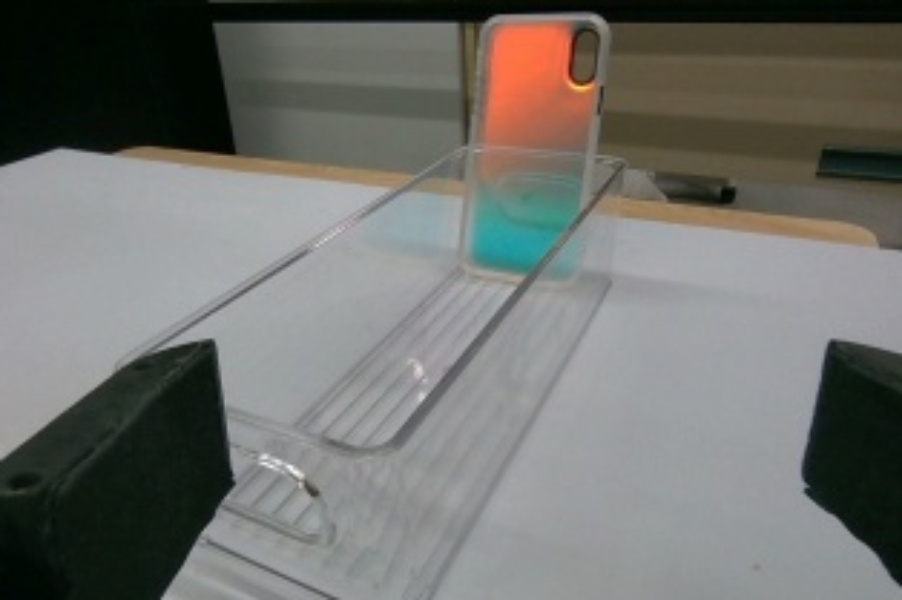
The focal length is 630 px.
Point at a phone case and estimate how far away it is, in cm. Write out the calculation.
Location: (541, 61)
Edges: (473, 136), (593, 149)
Size in the image = sqrt((593 - 473)^2 + (149 - 136)^2) = 121 px
Physical size: about 7.1 cm
Depth = focal length * physical size / size in the image = 630 * 7.1 / 121 = 37.0 cm
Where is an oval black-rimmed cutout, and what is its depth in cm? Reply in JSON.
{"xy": [584, 44], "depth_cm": 33.5}
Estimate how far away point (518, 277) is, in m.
0.37
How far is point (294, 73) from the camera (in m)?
1.73
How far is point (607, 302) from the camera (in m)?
0.35
